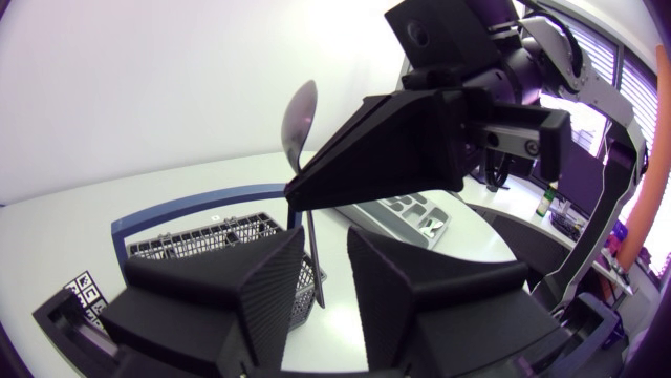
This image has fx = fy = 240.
farther from camera: the spot at (517, 191) or the spot at (502, 109)?
a: the spot at (517, 191)
b: the spot at (502, 109)
Answer: a
distance from the spot at (319, 173) to the spot at (283, 107)?
a: 2615 mm
b: 779 mm
c: 1427 mm
d: 4790 mm
Answer: b
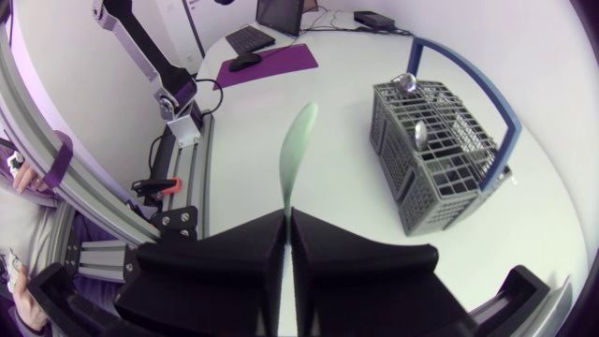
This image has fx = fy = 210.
farther from camera: the spot at (458, 136) or the spot at (436, 29)?
a: the spot at (458, 136)
b: the spot at (436, 29)
Answer: b
distance from the spot at (153, 9) to the spot at (453, 117)?
a: 5659 mm
b: 2032 mm
c: 2859 mm
d: 4022 mm
Answer: c
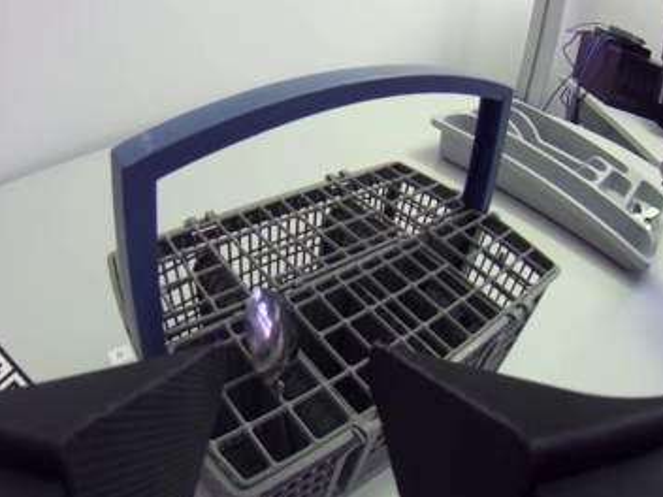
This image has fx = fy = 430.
farther from camera: the spot at (447, 53) or the spot at (654, 179)?
a: the spot at (447, 53)
b: the spot at (654, 179)
Answer: a
distance from the spot at (616, 264) to the spot at (454, 127)?
a: 309 mm
b: 461 mm
c: 207 mm
d: 139 mm
Answer: a
